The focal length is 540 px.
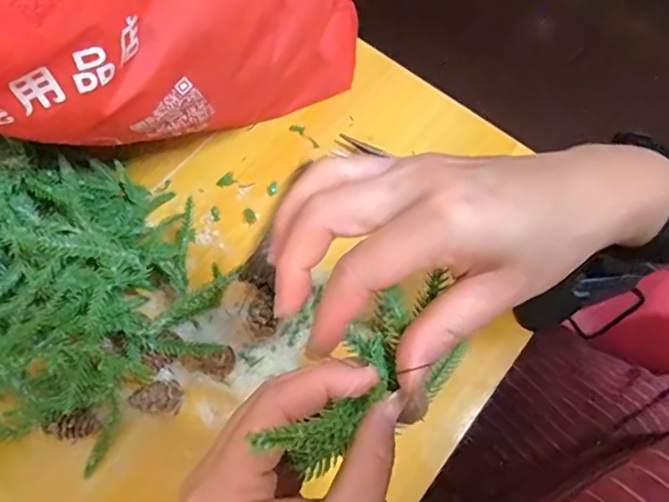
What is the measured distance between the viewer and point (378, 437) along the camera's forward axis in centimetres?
19.5

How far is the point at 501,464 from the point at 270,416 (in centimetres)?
31.7

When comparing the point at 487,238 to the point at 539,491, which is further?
the point at 539,491

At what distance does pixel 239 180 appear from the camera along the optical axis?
0.439 meters

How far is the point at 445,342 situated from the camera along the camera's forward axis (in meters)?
0.198

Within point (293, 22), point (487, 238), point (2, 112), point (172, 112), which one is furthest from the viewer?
point (293, 22)

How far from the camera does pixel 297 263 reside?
0.208 metres

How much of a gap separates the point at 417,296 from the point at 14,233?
0.838ft

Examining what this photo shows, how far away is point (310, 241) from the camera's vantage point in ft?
0.674

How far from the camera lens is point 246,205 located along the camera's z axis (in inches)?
16.96

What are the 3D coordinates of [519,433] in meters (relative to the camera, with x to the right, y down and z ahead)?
(0.148, 0.146, 0.432)

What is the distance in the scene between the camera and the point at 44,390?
1.123 ft

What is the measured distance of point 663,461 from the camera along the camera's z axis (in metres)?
0.234

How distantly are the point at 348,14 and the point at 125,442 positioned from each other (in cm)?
37.5

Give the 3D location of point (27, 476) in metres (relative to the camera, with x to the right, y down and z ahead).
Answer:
(-0.218, 0.160, 0.384)

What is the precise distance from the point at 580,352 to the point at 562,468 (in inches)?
3.90

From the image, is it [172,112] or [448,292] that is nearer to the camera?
[448,292]

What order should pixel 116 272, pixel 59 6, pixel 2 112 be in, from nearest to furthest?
pixel 59 6
pixel 2 112
pixel 116 272

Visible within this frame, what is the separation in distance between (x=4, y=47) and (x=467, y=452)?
0.410 meters

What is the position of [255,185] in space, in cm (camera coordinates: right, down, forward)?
(-6.4, -5.3, 43.7)

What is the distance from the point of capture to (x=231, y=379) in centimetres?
37.6

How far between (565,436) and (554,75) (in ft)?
1.529

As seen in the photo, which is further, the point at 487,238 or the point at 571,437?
the point at 571,437
